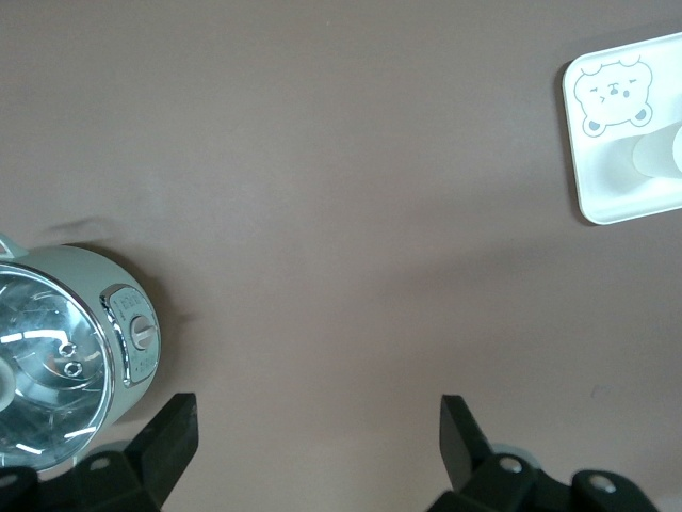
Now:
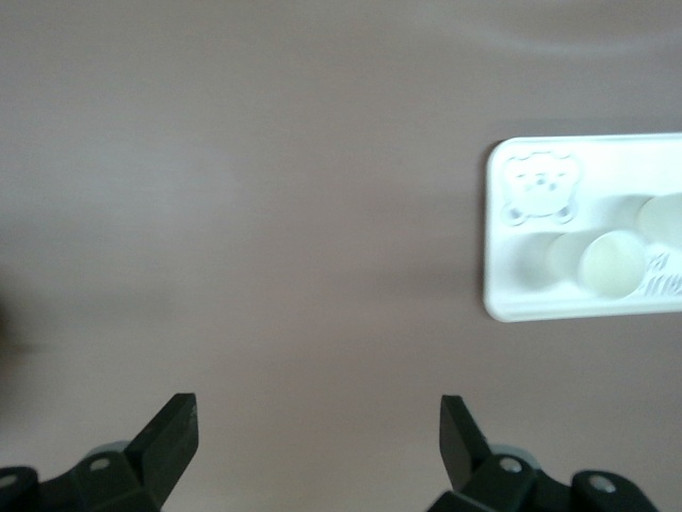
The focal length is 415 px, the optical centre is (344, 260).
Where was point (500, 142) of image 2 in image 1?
[569, 63]
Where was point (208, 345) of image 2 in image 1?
[338, 291]
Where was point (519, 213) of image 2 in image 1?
[598, 125]
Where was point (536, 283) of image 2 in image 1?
[626, 186]
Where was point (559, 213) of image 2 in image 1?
[637, 117]
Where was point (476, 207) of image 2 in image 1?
[557, 126]
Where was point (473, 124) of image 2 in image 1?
[542, 52]
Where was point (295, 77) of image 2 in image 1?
[379, 43]
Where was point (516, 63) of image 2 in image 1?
out of view
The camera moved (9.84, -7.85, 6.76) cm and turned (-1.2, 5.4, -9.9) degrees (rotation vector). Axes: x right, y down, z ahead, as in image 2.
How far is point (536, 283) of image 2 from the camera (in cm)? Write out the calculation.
Same point in image 1: (626, 186)
Lens distortion: small
With the camera's turn undone = (626, 186) rotated by (1.2, -5.4, 9.9) degrees = (581, 225)
Shift in y = 225 - 283 = -58 px
Pixels from centre = 225 - 260 = -35 px
Depth = (focal length * move down - pixels from centre * move ahead) / shift = (415 * (-7.85) - (-35) * 6.76) / (-58) = (-3257.75 - (-236.6)) / (-58) = -3021.15 / (-58) = 52.1 cm
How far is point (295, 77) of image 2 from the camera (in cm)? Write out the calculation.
Same point in image 1: (379, 43)
Lens distortion: small
With the camera's turn undone = (379, 43) rotated by (1.2, -5.4, 9.9) degrees = (378, 40)
Shift in x = 378 - 295 = 83 px
Pixels from centre = 378 - 344 = 34 px
Depth = (focal length * move right - pixels from centre * move ahead) / shift = (415 * 9.84 - 34 * 6.76) / 83 = (4083.6 - 229.84) / 83 = 3853.76 / 83 = 46.4 cm
